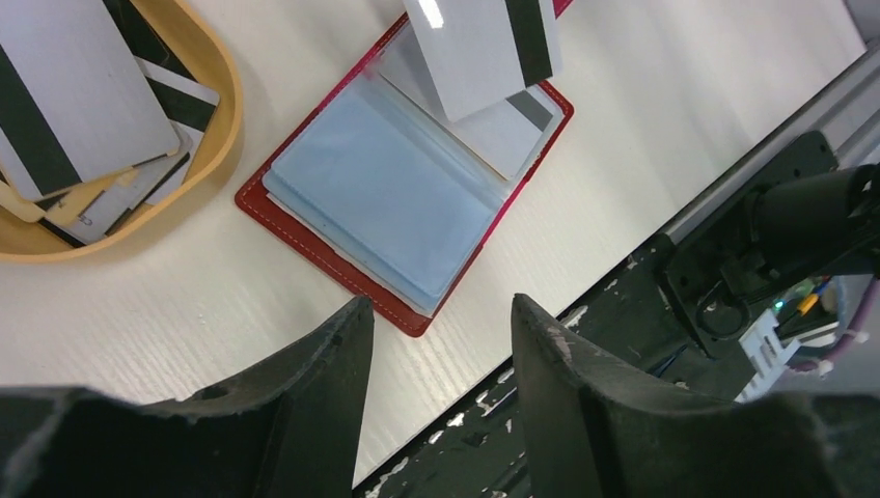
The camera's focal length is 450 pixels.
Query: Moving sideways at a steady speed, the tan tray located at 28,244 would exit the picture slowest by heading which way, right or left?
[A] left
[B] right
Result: [B]
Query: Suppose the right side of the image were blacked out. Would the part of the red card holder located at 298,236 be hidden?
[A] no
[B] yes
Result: [A]
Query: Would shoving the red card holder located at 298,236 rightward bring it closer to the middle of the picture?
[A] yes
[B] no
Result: [A]
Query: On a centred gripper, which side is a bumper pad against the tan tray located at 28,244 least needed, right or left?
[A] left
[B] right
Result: [B]
